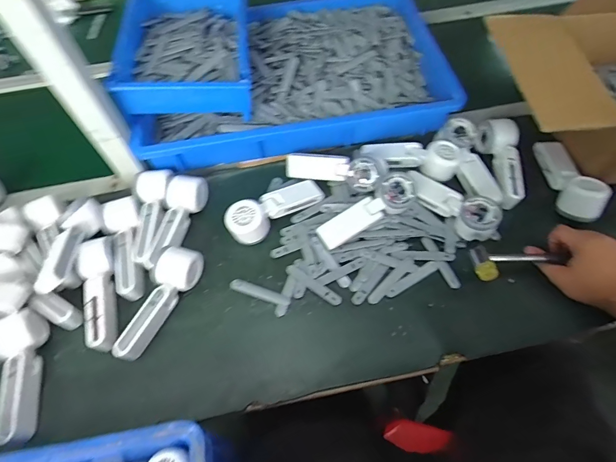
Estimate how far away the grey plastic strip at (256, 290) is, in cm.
58.7
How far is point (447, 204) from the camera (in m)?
0.612
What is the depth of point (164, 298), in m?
0.534
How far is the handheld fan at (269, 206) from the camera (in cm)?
62.9
